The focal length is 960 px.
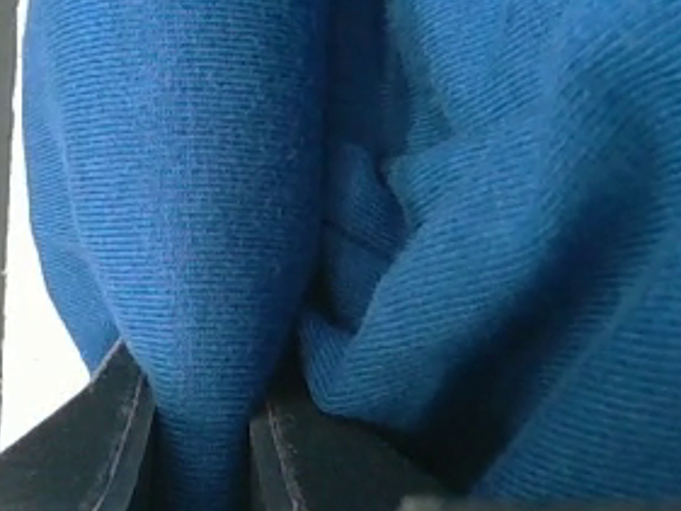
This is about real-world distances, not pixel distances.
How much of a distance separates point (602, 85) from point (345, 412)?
0.042m

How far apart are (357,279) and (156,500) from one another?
3.5 cm

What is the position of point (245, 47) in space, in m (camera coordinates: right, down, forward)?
(-0.011, -0.024, 0.108)

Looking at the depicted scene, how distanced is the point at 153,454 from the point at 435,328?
34 mm

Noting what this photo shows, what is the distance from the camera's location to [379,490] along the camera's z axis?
0.083 m

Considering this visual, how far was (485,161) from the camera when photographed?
98mm

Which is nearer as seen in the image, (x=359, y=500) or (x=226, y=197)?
(x=359, y=500)

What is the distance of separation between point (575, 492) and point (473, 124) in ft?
0.133

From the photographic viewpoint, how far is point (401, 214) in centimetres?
11.8

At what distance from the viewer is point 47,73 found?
0.117 metres

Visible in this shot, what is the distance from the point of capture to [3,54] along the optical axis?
0.922ft

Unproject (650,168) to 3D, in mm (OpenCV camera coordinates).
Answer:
(27, -8, 87)

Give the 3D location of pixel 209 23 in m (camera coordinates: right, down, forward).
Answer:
(-0.015, -0.027, 0.107)

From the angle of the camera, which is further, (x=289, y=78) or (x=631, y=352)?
(x=289, y=78)

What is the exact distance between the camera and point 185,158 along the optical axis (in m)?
0.106

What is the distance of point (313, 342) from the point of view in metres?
0.115

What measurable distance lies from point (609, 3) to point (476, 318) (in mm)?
32

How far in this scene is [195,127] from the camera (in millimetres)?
106

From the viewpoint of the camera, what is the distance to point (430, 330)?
9.9 centimetres

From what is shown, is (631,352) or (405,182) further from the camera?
(405,182)

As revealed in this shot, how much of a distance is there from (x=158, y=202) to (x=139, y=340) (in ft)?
0.052
